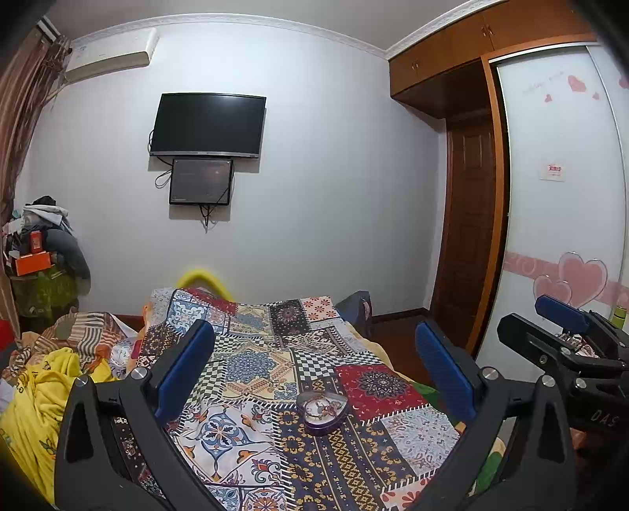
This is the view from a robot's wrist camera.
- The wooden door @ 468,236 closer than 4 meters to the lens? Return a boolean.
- true
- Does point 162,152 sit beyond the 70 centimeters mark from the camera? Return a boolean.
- true
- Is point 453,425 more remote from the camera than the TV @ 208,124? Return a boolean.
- false
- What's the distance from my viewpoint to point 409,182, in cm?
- 194.3 centimeters
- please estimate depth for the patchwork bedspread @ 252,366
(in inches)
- 20.5 inches
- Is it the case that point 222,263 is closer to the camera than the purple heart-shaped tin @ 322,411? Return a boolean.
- false
